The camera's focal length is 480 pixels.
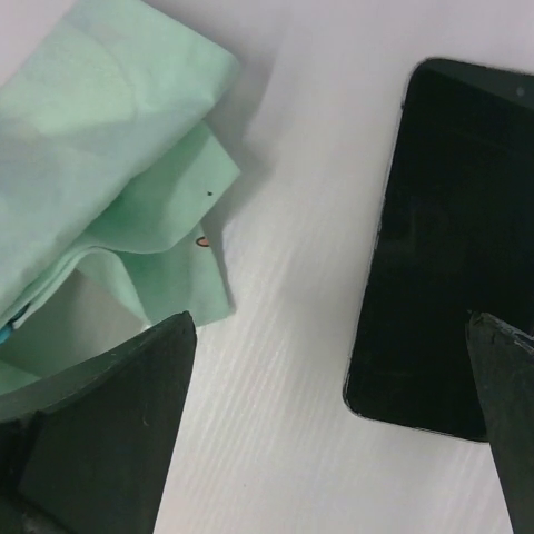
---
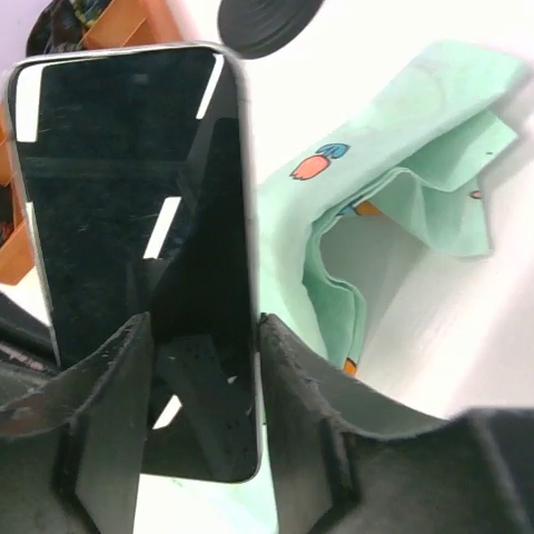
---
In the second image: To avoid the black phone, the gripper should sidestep right.
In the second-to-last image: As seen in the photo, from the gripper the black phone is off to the right.
